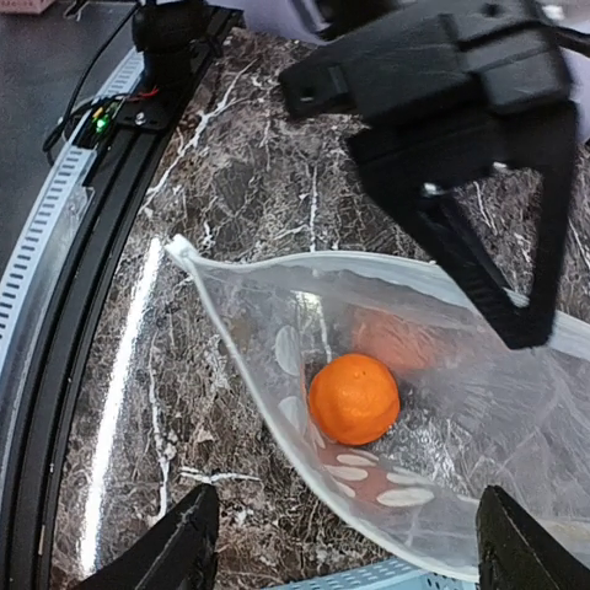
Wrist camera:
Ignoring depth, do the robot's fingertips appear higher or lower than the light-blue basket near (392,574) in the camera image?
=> higher
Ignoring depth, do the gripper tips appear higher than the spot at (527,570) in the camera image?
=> yes
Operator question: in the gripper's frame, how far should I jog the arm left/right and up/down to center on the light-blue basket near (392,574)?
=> right 3.5 centimetres / down 23.8 centimetres
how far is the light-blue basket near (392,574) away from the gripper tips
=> 26.0 centimetres
